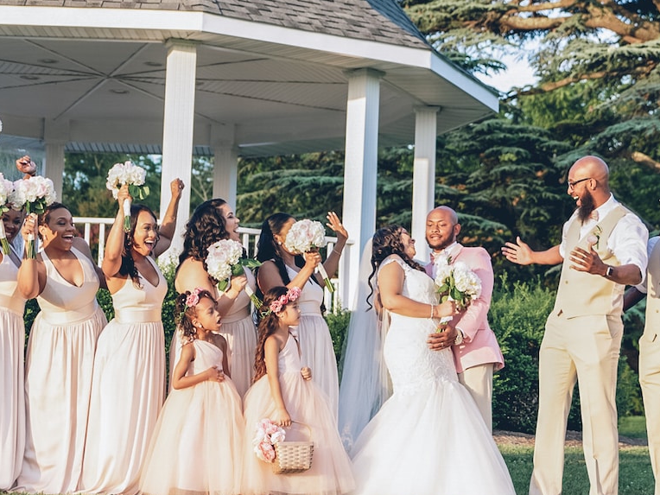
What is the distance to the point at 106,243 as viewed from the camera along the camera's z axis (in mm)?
10731

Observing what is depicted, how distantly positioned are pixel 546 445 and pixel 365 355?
282cm

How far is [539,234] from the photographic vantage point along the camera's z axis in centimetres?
2989

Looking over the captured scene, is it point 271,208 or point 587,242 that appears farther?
point 271,208

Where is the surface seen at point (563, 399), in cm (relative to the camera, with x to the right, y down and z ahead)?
(154, 100, 1001)

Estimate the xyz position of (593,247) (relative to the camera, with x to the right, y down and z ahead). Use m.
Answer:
(1.70, 0.00, 9.75)

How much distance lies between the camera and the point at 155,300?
34.0 ft

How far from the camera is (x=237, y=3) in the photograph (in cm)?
1568

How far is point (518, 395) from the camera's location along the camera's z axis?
1986 centimetres

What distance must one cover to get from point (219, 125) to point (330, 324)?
23.0 ft

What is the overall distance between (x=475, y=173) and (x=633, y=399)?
256 inches

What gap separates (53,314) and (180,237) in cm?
579

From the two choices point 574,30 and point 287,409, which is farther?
point 574,30

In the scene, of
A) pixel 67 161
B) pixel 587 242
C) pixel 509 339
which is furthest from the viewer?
pixel 67 161

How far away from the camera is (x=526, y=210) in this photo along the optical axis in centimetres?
2897

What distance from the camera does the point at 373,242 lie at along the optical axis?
10.7 metres

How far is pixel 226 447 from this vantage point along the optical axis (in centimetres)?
967

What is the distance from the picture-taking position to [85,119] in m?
23.7

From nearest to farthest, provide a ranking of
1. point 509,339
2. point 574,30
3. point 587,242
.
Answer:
point 587,242, point 509,339, point 574,30

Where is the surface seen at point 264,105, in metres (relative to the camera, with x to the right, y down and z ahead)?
(-0.91, -1.97, 20.95)

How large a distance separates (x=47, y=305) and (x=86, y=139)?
15.9m

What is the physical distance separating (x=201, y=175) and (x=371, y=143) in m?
39.2

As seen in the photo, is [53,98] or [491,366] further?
[53,98]
